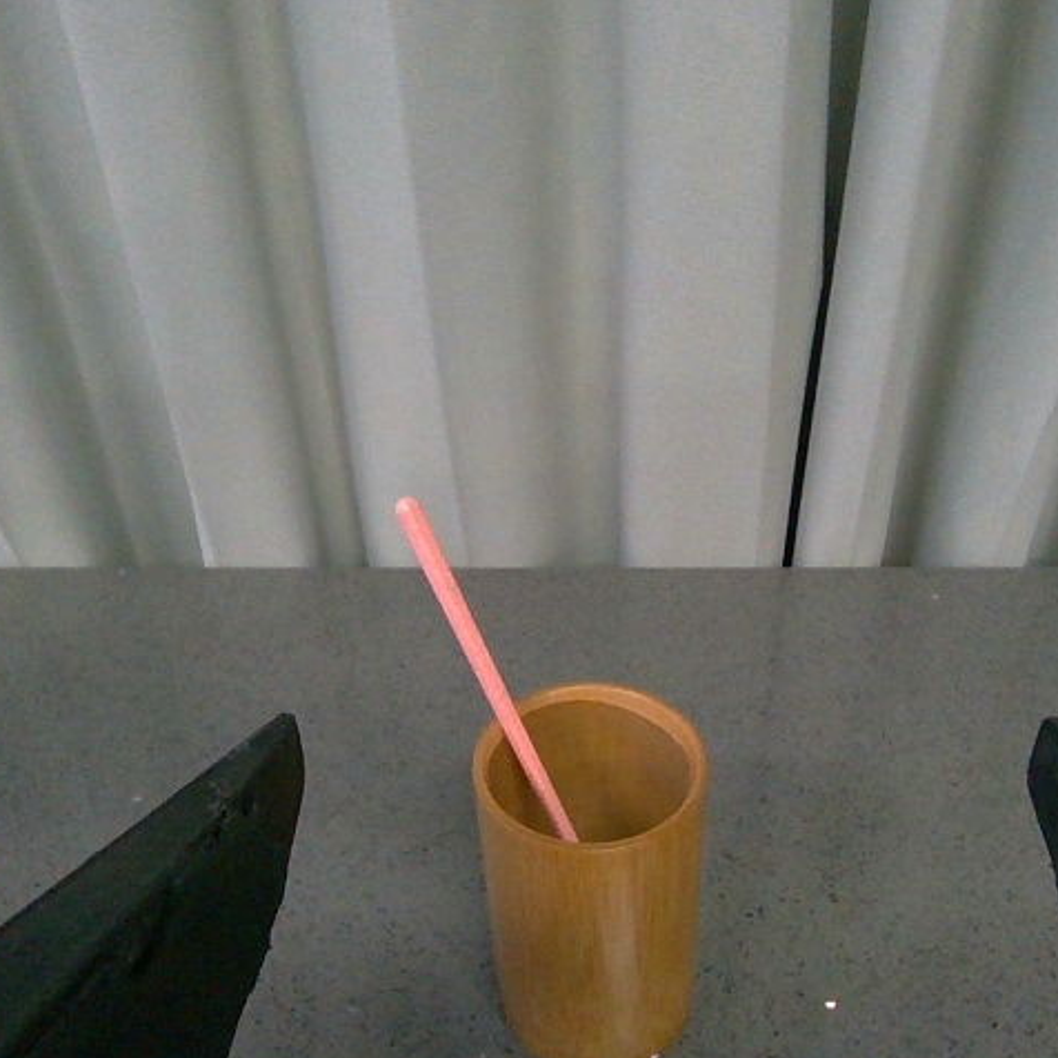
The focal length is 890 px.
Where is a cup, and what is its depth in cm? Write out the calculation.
Location: (592, 914)
Edge pixels: (485, 873), (701, 873)
Apparent span = 701 - 485 = 216 px
True span ≈ 7.5 cm
Depth = focal length · true span / apparent span = 890 · 7.5 / 216 = 30.9 cm
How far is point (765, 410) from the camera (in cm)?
59.9
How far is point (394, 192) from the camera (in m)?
0.52
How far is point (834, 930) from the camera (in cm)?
39.5
